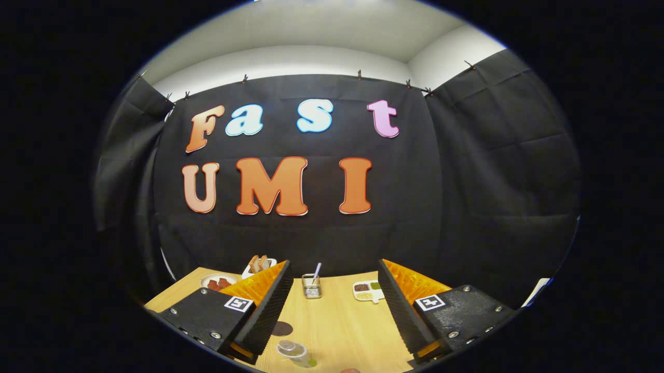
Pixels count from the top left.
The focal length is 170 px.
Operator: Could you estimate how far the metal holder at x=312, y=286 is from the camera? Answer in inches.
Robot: That's 22.7 inches.
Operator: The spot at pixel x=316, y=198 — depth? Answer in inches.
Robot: The depth is 30.0 inches.
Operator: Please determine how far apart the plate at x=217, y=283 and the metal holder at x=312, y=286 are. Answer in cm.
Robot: About 47.0 centimetres.
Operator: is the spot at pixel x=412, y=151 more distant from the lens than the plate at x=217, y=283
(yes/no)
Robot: yes
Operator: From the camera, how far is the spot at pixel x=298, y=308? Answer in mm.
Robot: Looks like 481 millimetres.
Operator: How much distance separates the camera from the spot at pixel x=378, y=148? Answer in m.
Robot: I'd say 0.817 metres.
